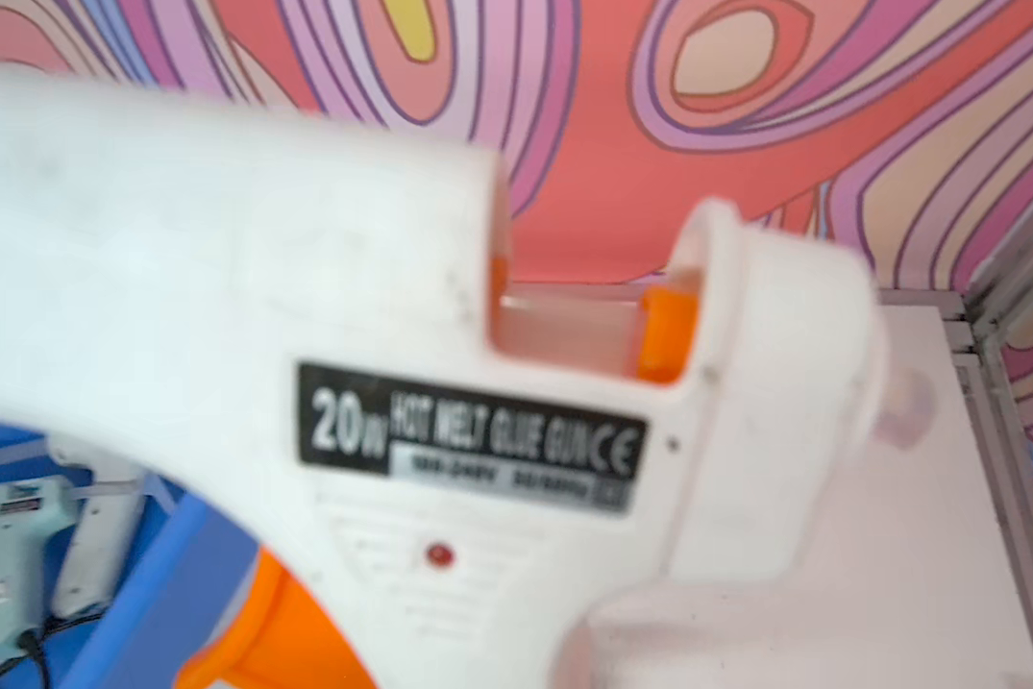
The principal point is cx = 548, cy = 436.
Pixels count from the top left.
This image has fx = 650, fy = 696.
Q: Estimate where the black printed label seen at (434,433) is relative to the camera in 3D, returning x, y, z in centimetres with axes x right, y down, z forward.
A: (-0.7, 0.0, 5.1)
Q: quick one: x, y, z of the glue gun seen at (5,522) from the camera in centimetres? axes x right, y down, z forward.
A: (-34.8, 5.4, 43.0)
